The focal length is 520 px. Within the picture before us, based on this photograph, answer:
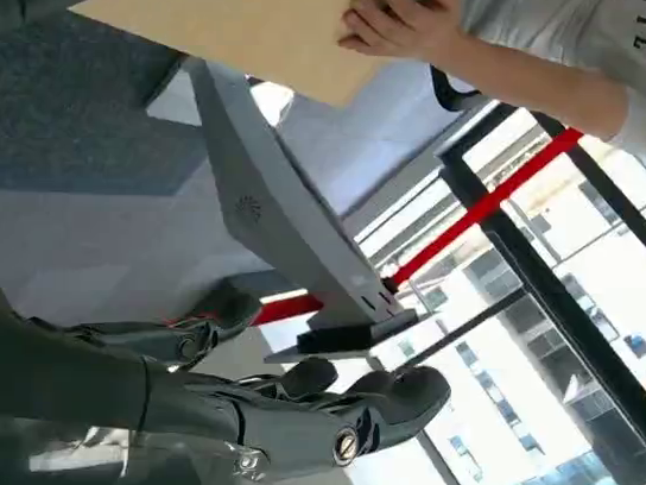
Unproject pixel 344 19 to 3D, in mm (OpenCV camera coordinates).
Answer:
(24, -251, 584)

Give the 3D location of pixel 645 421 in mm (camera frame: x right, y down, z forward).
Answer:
(1779, 989, 2839)

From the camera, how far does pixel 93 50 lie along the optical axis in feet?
4.345

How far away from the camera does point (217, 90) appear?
1.481 m

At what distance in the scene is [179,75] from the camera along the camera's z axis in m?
1.512

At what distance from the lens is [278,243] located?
140.3cm

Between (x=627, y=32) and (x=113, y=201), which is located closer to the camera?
(x=627, y=32)

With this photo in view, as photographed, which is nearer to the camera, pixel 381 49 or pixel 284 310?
pixel 381 49

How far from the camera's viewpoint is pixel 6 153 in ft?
4.754

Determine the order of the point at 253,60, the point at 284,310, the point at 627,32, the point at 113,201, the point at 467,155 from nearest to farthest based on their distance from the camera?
the point at 253,60 → the point at 627,32 → the point at 284,310 → the point at 113,201 → the point at 467,155

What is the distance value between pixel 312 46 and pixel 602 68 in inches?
23.31

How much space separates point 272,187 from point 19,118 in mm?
712

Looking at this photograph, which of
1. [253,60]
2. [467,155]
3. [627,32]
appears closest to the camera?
[253,60]

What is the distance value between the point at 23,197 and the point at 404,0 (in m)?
1.515

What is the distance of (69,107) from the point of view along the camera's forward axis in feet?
4.729

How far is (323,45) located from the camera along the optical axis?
60.3cm

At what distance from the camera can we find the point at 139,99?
156.0 centimetres

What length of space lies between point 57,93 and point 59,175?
35.5cm

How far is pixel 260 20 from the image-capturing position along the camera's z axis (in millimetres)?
511

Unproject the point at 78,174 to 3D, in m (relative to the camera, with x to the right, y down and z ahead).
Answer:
(-0.819, -0.228, 1.699)

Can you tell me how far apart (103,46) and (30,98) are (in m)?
0.240

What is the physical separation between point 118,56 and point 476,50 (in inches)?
41.60

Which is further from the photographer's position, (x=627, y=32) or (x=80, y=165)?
(x=80, y=165)
